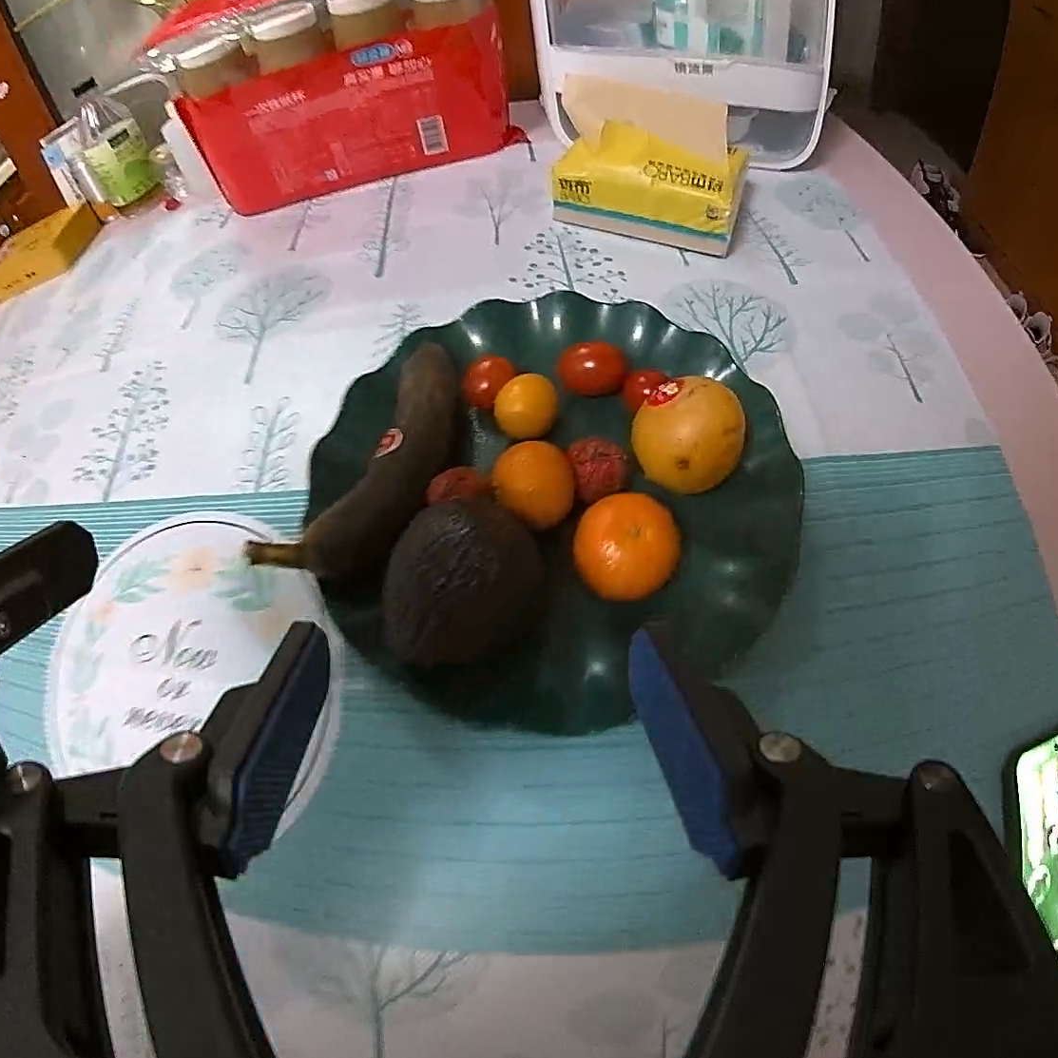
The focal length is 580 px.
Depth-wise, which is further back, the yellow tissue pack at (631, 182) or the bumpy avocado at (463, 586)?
yellow tissue pack
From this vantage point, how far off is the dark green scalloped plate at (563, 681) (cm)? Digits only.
22.4
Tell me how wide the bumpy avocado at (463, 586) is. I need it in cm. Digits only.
6.2
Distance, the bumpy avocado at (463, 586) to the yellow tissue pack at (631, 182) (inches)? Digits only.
11.8
